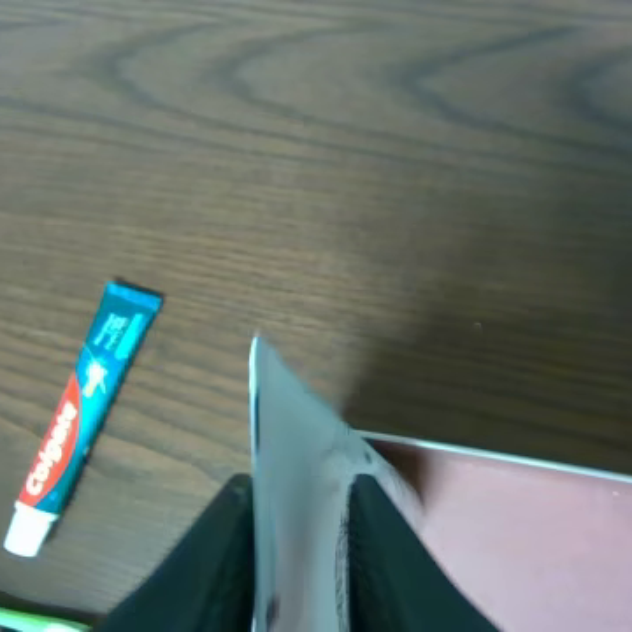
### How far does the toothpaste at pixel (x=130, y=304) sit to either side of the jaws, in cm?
Roughly 9 cm left for the toothpaste at pixel (x=130, y=304).

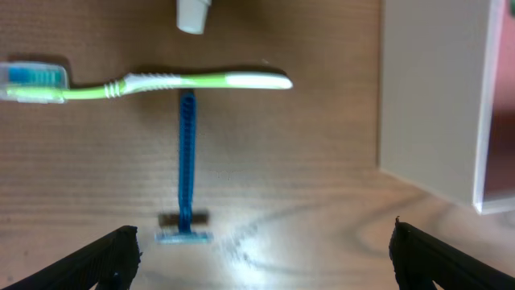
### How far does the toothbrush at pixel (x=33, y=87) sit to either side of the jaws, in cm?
Roughly 14 cm left for the toothbrush at pixel (x=33, y=87).

